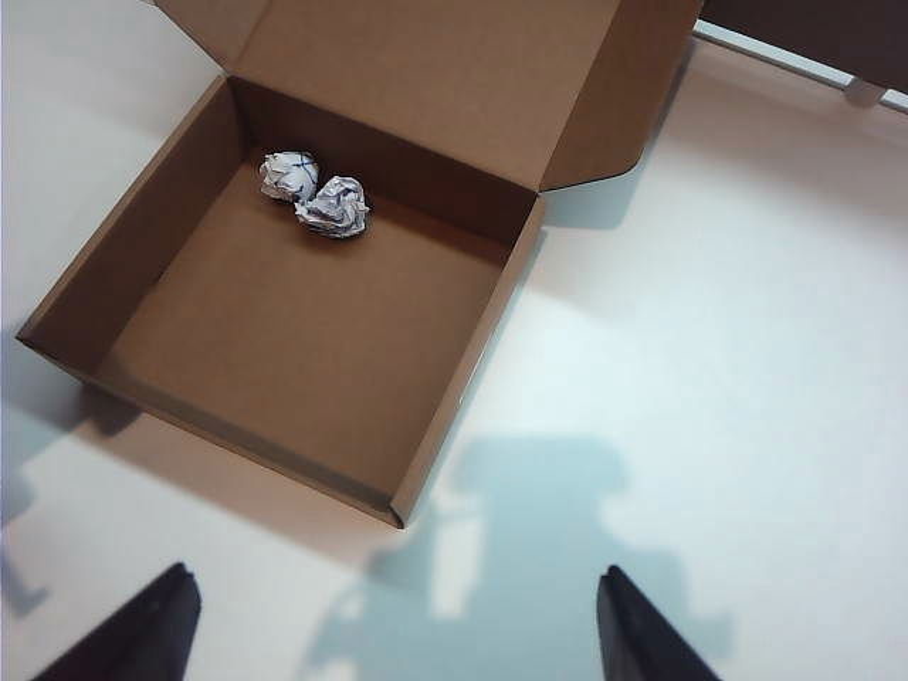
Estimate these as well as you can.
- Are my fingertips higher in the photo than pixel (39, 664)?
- Yes.
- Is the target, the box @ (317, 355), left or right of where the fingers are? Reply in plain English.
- Should be left.
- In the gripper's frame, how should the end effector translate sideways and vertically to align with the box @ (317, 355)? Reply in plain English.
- It's 0.081 m left and 0.123 m down.
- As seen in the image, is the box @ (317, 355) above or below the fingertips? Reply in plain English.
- The box @ (317, 355) appears above the fingertips in the image.
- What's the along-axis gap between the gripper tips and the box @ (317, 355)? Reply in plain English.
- 0.251 m more.
